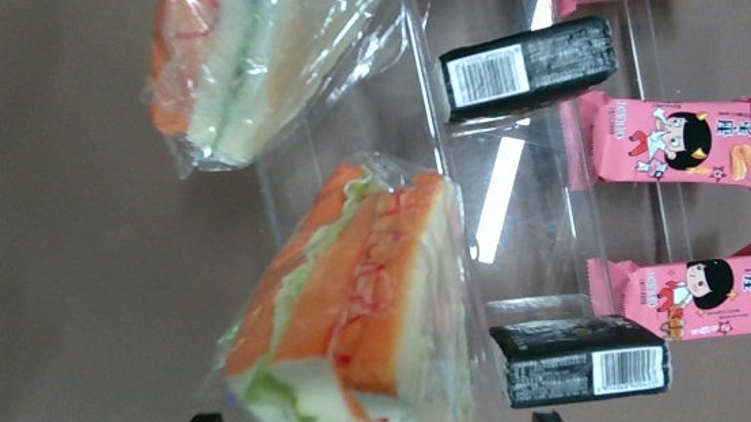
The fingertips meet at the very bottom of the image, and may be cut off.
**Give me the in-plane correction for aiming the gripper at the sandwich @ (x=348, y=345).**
0.5 centimeters to the left; 3.5 centimeters up

